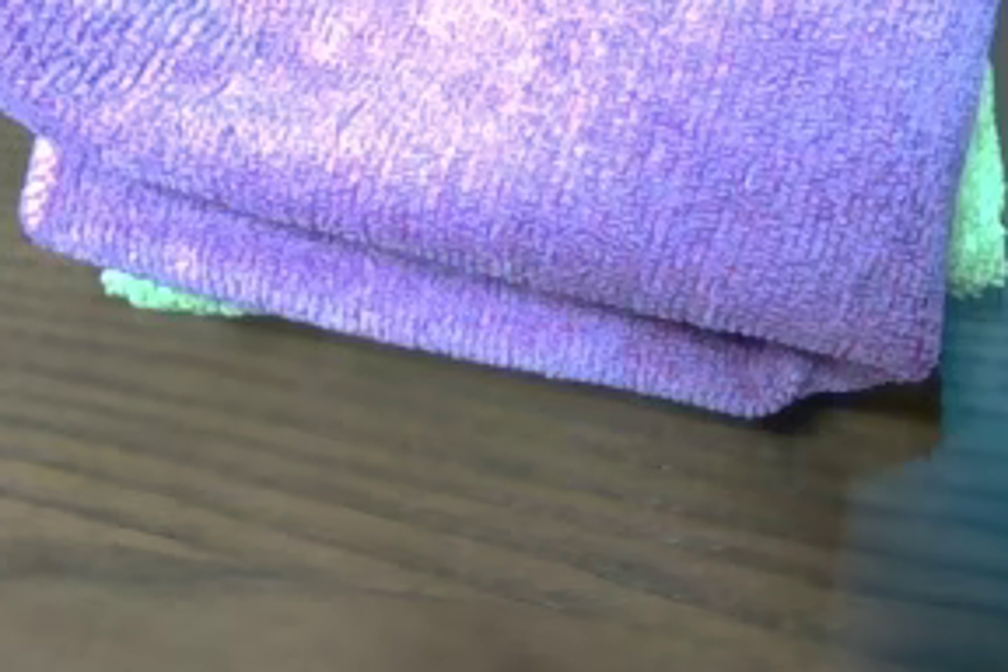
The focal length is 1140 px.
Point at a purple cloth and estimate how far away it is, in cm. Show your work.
Position in the image: (495, 92)
Opposite edges: (12, 117), (971, 117)
Apparent span = 971 - 12 = 959 px
True span ≈ 13.2 cm
Depth = focal length * true span / apparent span = 1140 * 13.2 / 959 = 15.7 cm
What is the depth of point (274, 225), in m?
0.17
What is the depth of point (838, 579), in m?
0.19
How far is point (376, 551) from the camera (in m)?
0.20
